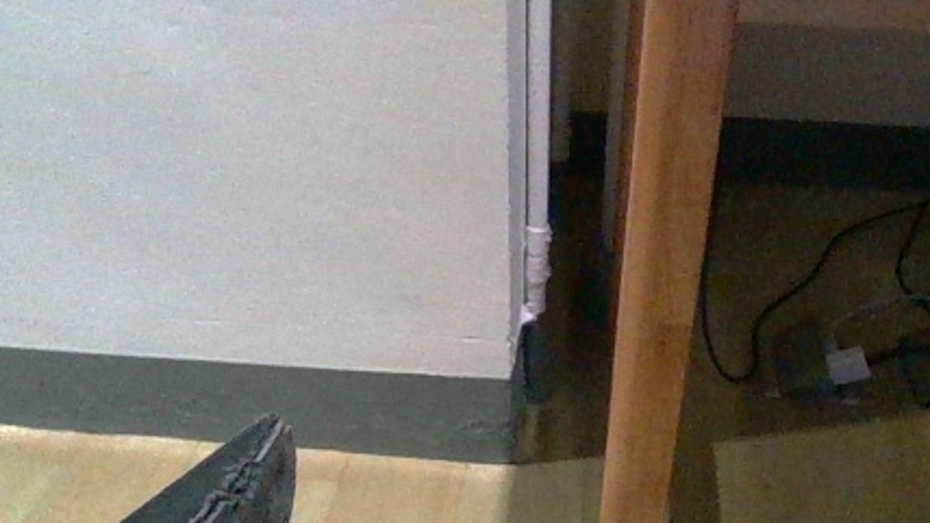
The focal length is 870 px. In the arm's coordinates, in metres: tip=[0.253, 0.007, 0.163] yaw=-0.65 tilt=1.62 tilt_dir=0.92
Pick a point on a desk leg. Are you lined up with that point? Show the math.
Desk leg: at (668, 237)
Spot straight below the gripper: below the image
Gap right in the image ≈ 0.050 m
Gap up in the image ≈ 0.307 m
Image right, in the arm's axes = (cos(yaw), sin(yaw)) = (cos(-0.65), sin(-0.65)) = (0.796, -0.605)
Image up, in the arm's axes = (-sin(yaw), cos(yaw)) = (0.605, 0.796)
Move = gap right * image right + gap up * image up = 0.050 * (0.796, -0.605) + 0.307 * (0.605, 0.796) = (0.226, 0.214) m
Goal = tip + move = (0.253, 0.007) + (0.226, 0.214) = (0.479, 0.221) m
Length of the move = sqrt(0.226^2 + 0.214^2) = 0.311 m
Lined up (within 0.02 m)? 0.311 >= 0.02, so no
